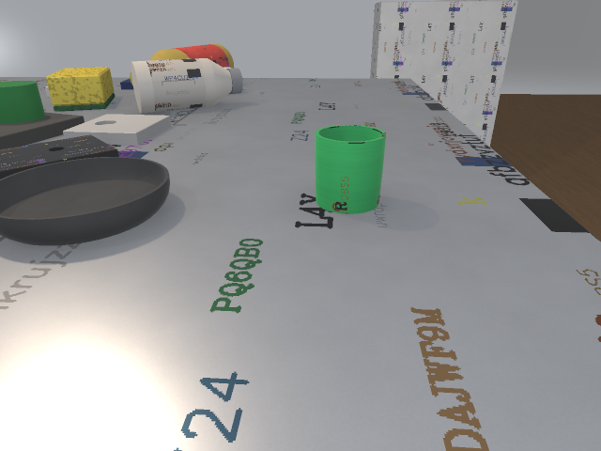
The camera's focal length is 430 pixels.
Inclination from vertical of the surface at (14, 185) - 9 deg
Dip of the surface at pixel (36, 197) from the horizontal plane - 1 deg
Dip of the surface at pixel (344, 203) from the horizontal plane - 88 deg
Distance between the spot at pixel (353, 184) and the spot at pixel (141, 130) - 23.1 centimeters
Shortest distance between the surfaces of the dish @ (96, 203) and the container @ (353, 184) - 8.4 centimeters
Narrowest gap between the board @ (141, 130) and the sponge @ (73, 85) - 9.1 centimeters
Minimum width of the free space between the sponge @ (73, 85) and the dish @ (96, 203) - 27.7 centimeters
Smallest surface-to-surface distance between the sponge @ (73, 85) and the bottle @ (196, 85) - 3.8 centimeters
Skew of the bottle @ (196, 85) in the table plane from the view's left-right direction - 26 deg
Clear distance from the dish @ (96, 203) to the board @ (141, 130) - 9.4 centimeters
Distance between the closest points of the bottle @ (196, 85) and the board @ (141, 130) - 3.9 centimeters
